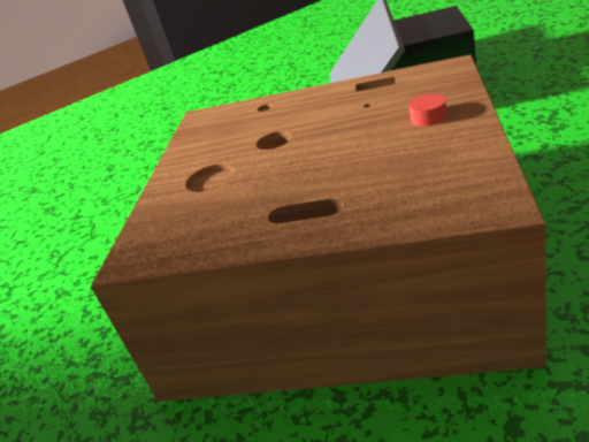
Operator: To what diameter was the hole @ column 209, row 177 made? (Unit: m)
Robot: 0.024 meters
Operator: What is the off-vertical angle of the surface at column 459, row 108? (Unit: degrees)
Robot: 90°
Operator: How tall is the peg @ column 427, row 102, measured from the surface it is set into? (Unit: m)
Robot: 0.008 meters
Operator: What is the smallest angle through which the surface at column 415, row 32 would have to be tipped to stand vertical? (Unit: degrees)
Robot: 90°
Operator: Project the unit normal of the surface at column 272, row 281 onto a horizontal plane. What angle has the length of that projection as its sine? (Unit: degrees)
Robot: 90°
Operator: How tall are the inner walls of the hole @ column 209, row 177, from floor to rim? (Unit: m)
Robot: 0.004 meters
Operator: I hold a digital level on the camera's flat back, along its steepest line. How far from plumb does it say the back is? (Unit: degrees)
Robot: 33°
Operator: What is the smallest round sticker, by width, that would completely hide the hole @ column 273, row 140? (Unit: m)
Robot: 0.018 meters
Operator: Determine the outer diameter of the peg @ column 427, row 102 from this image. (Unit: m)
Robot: 0.016 meters
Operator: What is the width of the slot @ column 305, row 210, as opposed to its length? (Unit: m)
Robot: 0.012 meters
